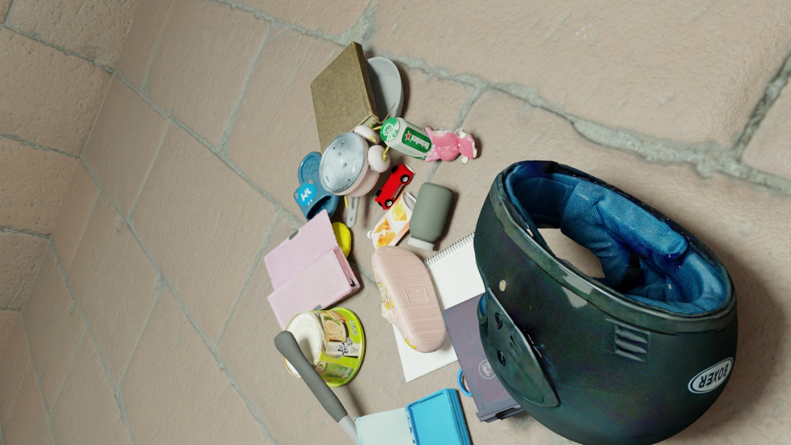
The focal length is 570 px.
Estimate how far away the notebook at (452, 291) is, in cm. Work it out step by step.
Edge pixels: (467, 234), (409, 381)
True size across the view: about 25.5 cm
Size in pixels = sqrt((467 - 409)^2 + (381 - 234)^2) = 158 px
Depth = focal length * true size / size in pixels = 570 * 25.5 / 158 = 92.0 cm
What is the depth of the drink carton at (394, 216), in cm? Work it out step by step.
Edge pixels: (416, 199), (374, 247)
True size across the view: about 11.6 cm
Size in pixels = sqrt((416 - 374)^2 + (247 - 199)^2) = 64 px
Depth = focal length * true size / size in pixels = 570 * 11.6 / 64 = 103.3 cm
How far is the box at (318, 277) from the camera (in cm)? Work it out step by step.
Edge pixels: (266, 298), (346, 257)
True size across the view: about 17.7 cm
Size in pixels = sqrt((346 - 266)^2 + (298 - 257)^2) = 90 px
Depth = focal length * true size / size in pixels = 570 * 17.7 / 90 = 112.1 cm
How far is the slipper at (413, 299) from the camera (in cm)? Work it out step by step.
Edge pixels: (392, 245), (424, 353)
True size across the view: about 18.3 cm
Size in pixels = sqrt((424 - 392)^2 + (353 - 245)^2) = 113 px
Depth = focal length * true size / size in pixels = 570 * 18.3 / 113 = 92.3 cm
